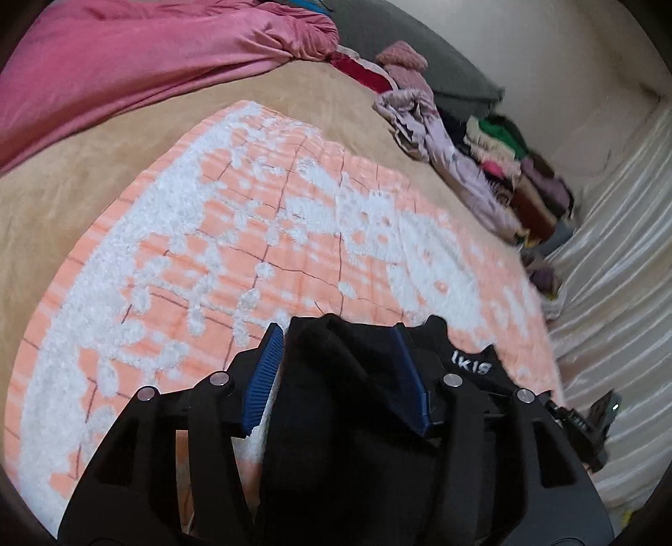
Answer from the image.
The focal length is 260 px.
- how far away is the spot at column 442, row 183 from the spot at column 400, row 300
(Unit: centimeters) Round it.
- about 54 cm
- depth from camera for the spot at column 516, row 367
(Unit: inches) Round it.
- about 14 in
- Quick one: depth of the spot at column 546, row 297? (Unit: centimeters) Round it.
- about 121 cm
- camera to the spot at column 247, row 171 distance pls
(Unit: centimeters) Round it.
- about 28 cm
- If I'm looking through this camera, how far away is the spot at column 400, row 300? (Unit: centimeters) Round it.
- about 28 cm
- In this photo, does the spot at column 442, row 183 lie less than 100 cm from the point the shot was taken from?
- yes
